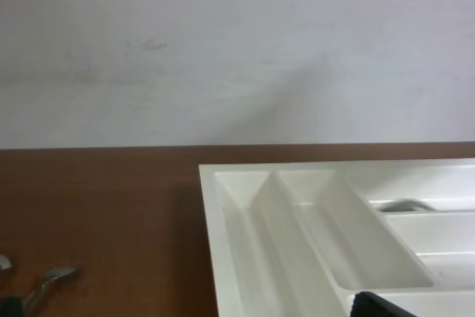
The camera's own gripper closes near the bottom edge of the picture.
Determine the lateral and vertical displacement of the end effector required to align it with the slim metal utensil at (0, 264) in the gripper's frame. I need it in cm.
Left 20 cm and down 15 cm.
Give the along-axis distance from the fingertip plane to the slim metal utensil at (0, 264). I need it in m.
0.21 m.
